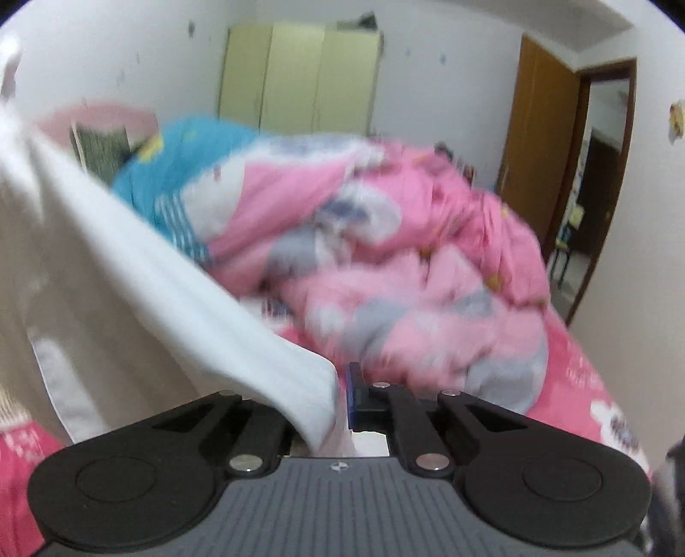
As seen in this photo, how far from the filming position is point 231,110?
170.2cm

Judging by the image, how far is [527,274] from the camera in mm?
851

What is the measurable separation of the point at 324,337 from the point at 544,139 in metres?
2.149

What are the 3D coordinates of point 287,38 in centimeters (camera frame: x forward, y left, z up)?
(147.4, 32.3, 157.1)

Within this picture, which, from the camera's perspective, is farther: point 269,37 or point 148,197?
point 269,37

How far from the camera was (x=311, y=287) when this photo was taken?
731mm

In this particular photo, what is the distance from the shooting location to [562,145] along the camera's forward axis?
1.752 meters

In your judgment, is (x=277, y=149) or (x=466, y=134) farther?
(x=466, y=134)

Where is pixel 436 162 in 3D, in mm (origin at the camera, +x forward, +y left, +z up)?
(1025, -339, 469)

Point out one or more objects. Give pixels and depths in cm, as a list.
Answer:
- bed [574, 377]: 64.3 cm

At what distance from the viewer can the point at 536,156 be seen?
1753 mm

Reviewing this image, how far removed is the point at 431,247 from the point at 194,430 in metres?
0.913

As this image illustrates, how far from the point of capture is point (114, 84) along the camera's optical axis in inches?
35.36

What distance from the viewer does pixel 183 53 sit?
1.226 meters

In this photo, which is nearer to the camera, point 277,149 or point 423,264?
point 277,149

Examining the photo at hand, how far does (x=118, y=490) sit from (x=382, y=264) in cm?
87.1

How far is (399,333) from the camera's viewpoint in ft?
1.691

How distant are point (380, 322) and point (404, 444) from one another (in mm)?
506
